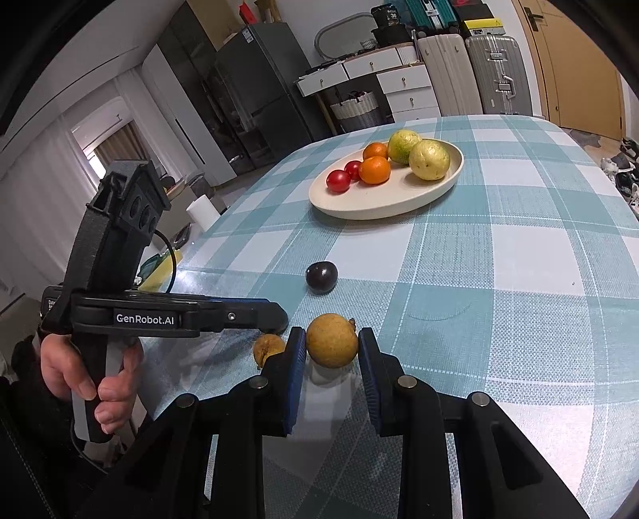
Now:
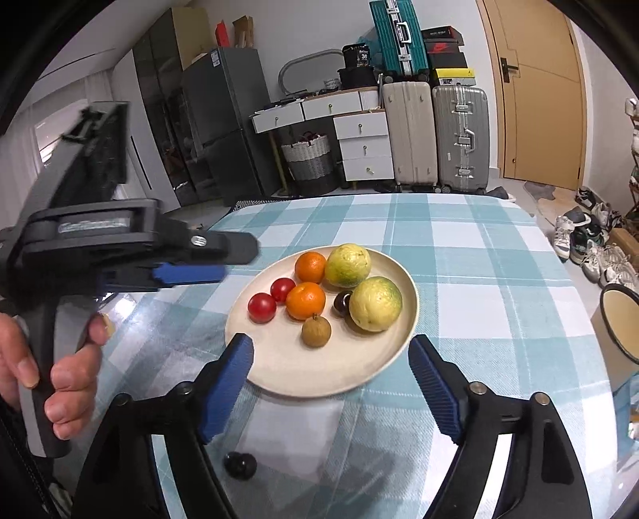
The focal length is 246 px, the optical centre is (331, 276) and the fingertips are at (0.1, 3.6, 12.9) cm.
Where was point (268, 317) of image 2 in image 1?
[345, 187]
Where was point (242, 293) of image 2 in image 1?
[319, 177]
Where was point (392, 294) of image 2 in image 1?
[441, 146]
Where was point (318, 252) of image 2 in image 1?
[381, 142]
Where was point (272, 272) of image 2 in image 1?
[344, 159]
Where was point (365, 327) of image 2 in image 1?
[424, 175]
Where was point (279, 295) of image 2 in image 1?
[352, 171]
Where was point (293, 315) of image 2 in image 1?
[365, 180]
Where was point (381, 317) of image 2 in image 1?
[435, 159]
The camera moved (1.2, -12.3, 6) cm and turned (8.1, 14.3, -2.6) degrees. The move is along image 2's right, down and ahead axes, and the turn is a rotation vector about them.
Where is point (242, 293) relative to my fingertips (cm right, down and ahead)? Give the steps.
Same point in image 1: (319, 177)
Lens distortion: too large to triangulate
Depth by eye ~ 28.3 cm
Right of the camera ~ -10.7 cm
Down from the camera ~ 2.1 cm
From the fingertips = (right, down, depth) - fingertips = (-10.7, 2.1, 28.3) - (0.1, 3.6, 12.9) = (-10.8, -1.5, 15.4) cm
Would closing now pinch that exact spot? no
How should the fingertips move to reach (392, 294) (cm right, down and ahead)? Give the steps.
Same point in image 1: (441, 146)
Lens distortion: too large to triangulate
Depth by eye ~ 21.4 cm
Right of the camera ~ 5.5 cm
Down from the camera ~ 1.6 cm
From the fingertips = (right, down, depth) - fingertips = (5.5, 1.6, 21.4) - (0.1, 3.6, 12.9) = (5.4, -2.0, 8.5) cm
Would closing now pinch that exact spot? no
